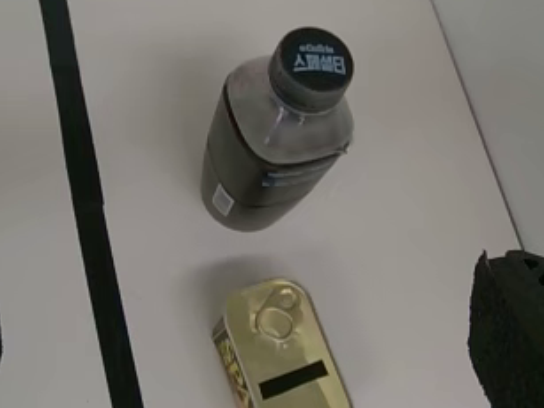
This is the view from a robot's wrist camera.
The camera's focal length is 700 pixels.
If a list named the bottle located at x=280, y=130 as the compact one and the black cap located at x=312, y=64 as the bulky one, would the list contain an error? Answer: Yes.
Which one would leave less free room on a small plate if set down on it, the black cap located at x=312, y=64 or the bottle located at x=280, y=130? Answer: The bottle.
A graduated filter darkens the photo progressively toward its top edge. Which of the bottle located at x=280, y=130 or the black cap located at x=312, y=64 gets darkened more? Answer: The black cap.
